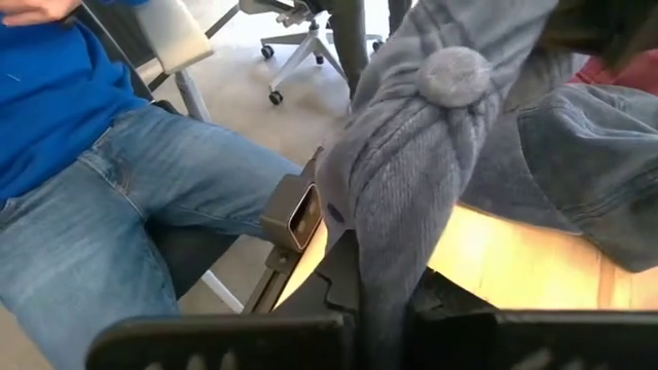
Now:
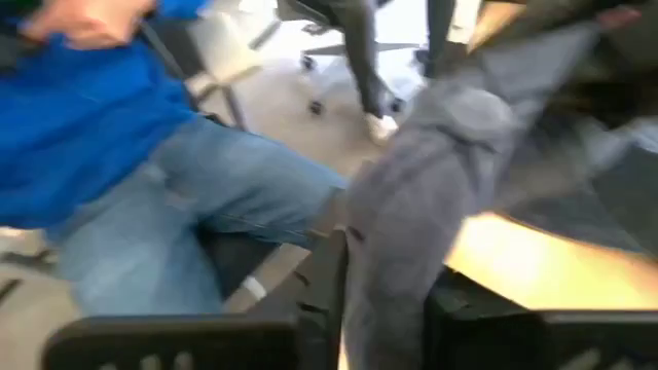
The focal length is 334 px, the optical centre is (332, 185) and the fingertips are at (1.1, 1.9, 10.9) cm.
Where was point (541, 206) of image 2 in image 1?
[488, 190]
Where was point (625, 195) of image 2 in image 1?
[558, 177]
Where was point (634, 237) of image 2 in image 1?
[565, 216]
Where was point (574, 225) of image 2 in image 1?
[515, 208]
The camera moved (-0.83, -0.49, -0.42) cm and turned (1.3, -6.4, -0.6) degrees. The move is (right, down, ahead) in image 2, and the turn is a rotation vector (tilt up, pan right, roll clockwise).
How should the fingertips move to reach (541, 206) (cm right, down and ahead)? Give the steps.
Match in image 1: (488, 190)
Lens distortion: small
Corrected for the turn = (488, 190) rotated by (-1.3, 6.4, 0.6) degrees = (536, 200)
Parallax in y = 200 - 206 = -6 px, too small to triangulate
Depth by eye: about 26.1 cm
Right of the camera: about 16.5 cm
Down from the camera: about 1.6 cm
From the fingertips = (right, down, depth) - fingertips = (16.5, 1.6, 26.1) - (1.1, 1.9, 10.9) = (15.4, -0.3, 15.2) cm
Between the fingers? no
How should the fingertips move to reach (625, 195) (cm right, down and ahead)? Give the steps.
Match in image 1: (558, 177)
Lens distortion: small
Corrected for the turn = (558, 177) rotated by (-1.3, 6.4, 0.6) degrees = (617, 187)
Parallax in x = 617 - 625 = -8 px, too small to triangulate
Depth by eye: about 23.0 cm
Right of the camera: about 20.5 cm
Down from the camera: about 0.7 cm
From the fingertips = (right, down, depth) - fingertips = (20.5, 0.7, 23.0) - (1.1, 1.9, 10.9) = (19.4, -1.2, 12.1) cm
Between the fingers? no
